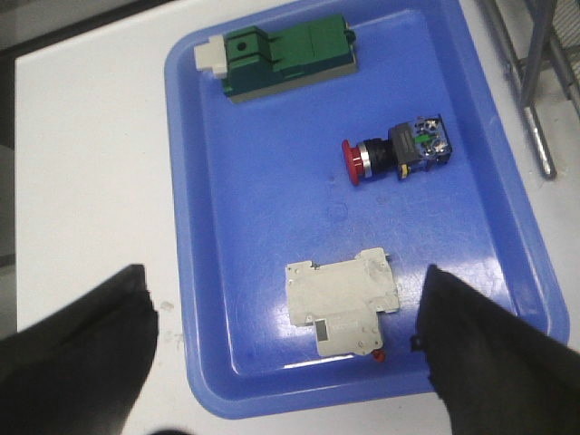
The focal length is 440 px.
Input: what is distance of the point at (238, 148) to the camera
Output: about 40.0 cm
Input: What's the z-distance of the point at (251, 309) from the camera?
Output: about 35.6 cm
Input: How far away from the viewer does the point at (411, 308) sit?
Output: about 32.6 cm
Input: I need to know: is the point at (120, 268) nearer the camera than the point at (432, 124) is?
Output: no
